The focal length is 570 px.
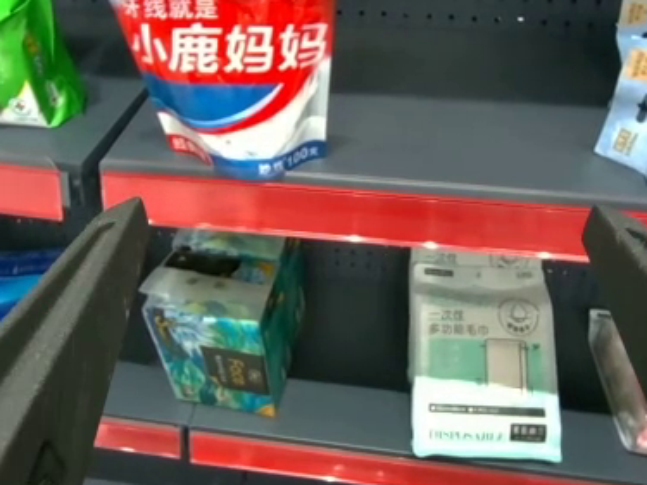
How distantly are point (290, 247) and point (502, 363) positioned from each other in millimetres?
297

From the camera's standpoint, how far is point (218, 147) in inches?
16.47

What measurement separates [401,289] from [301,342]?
16.9 cm

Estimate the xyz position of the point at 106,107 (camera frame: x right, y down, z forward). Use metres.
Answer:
(-0.194, -0.120, 0.510)

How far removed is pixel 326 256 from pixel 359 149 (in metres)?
0.38

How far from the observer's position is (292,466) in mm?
694

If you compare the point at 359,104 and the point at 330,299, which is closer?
the point at 359,104

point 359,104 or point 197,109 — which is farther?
point 359,104

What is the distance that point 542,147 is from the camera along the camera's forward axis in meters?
0.46

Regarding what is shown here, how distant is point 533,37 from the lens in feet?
2.01

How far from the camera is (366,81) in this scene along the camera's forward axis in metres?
0.55

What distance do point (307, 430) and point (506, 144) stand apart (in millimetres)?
427

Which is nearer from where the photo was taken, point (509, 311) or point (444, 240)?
point (444, 240)

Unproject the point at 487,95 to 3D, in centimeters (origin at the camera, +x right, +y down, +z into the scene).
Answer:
(15.2, -13.4, 52.1)

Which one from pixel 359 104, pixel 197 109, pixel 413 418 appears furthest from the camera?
pixel 413 418

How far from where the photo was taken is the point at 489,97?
521 millimetres

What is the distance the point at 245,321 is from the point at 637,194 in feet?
1.25

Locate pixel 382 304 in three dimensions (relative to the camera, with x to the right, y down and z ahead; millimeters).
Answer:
(88, 92, 831)

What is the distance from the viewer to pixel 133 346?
0.80m

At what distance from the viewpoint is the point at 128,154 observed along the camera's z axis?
454 mm

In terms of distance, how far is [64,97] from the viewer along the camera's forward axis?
48.6cm

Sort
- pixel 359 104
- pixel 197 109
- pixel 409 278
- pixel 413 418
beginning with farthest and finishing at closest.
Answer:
pixel 409 278 → pixel 413 418 → pixel 359 104 → pixel 197 109

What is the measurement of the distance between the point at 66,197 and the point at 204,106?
141 mm
